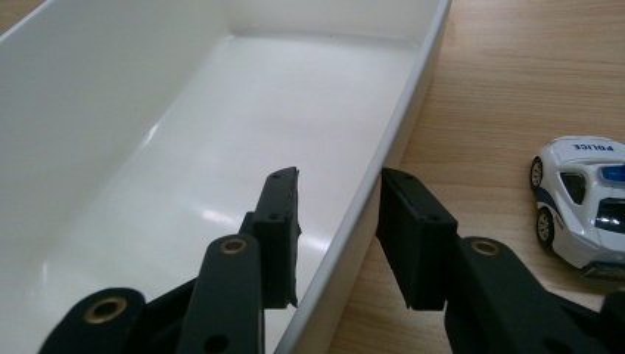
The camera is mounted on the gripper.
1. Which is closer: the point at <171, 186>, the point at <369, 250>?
Should be the point at <369, 250>.
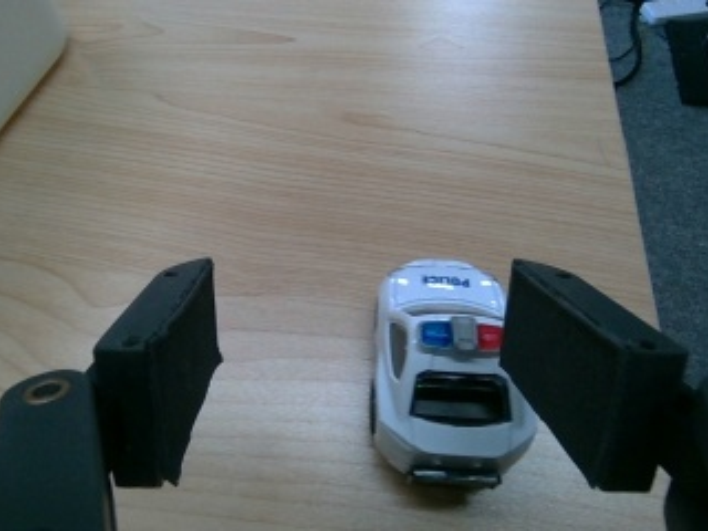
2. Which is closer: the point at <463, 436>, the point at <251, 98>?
Should be the point at <463, 436>.
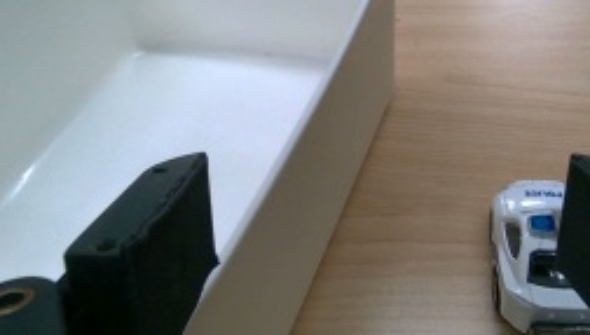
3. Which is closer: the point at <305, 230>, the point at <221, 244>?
Should be the point at <305, 230>.
